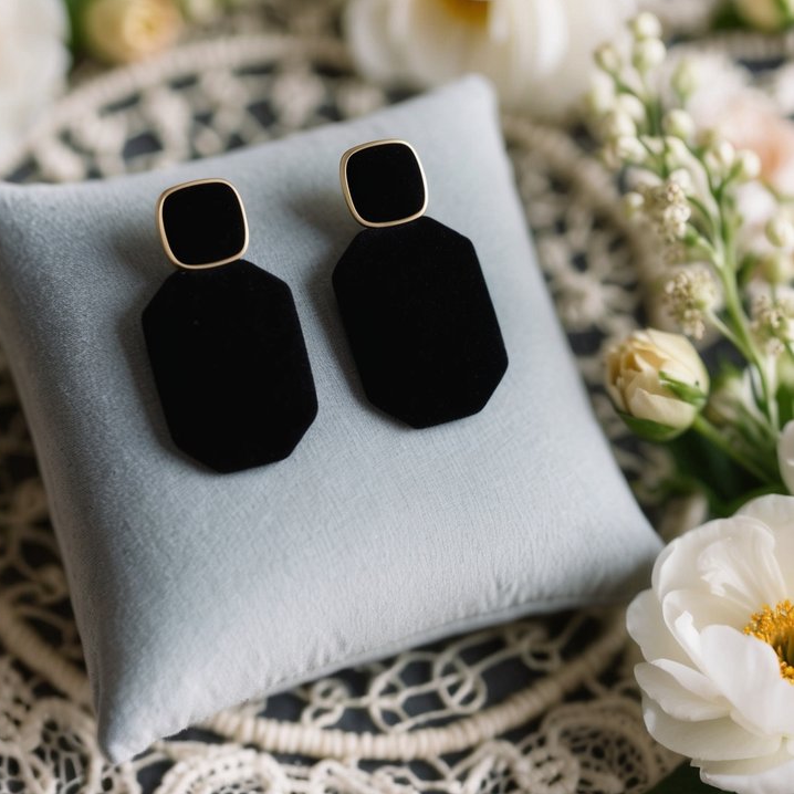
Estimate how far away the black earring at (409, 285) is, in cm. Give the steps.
Endpoints: (365, 144), (450, 423)
Physical size ≈ 4.5 cm
Size in pixels = √((450 - 365)² + (423 - 144)²) = 292 px
Focal length ≈ 2270 px
Depth = focal length · physical size / size in pixels = 2270 · 4.5 / 292 = 35.0 cm
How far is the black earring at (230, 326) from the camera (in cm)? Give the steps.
Endpoints: (185, 183), (255, 468)
Physical size ≈ 4.5 cm
Size in pixels = √((255 - 185)² + (468 - 183)²) = 293 px
Depth = focal length · physical size / size in pixels = 2270 · 4.5 / 293 = 34.9 cm
